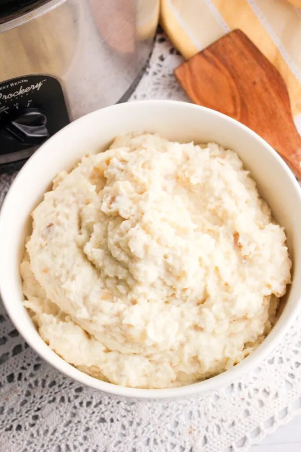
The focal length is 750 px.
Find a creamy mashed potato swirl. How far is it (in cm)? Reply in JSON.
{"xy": [154, 264], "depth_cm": 48.5}
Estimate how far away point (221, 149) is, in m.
0.55
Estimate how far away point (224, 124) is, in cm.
53.5
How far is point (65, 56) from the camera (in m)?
0.52
